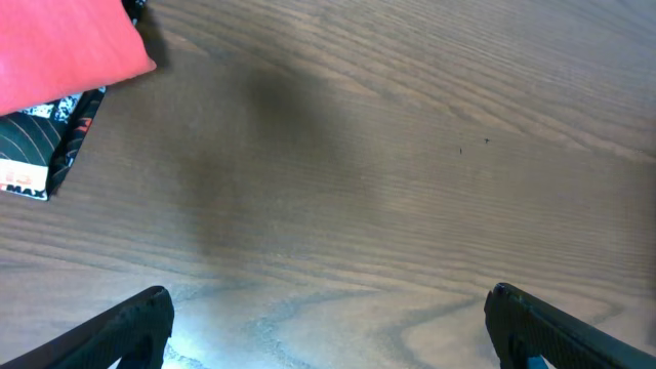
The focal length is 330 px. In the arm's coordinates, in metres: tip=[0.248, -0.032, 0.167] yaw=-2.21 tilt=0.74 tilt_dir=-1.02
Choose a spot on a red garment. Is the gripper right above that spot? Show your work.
Red garment: pixel (72, 45)
Where the gripper would land: (255, 274)
Offset right in the image: about -0.123 m
Offset up in the image: about 0.133 m
Image right, in the arm's axes = (cos(yaw), sin(yaw)) = (cos(-2.21), sin(-2.21)) = (-0.597, -0.803)
Image up, in the arm's axes = (-sin(yaw), cos(yaw)) = (0.803, -0.597)
Move = offset right * image right + offset up * image up = -0.123 * (-0.597, -0.803) + 0.133 * (0.803, -0.597) = (0.180, 0.019) m
Goal = tip + move = (0.248, -0.032) + (0.180, 0.019) = (0.428, -0.013) m
Distance to move = sqrt(0.180^2 + 0.019^2) = 0.181 m
Lined up (within 0.02 m)? 0.181 >= 0.02, so no
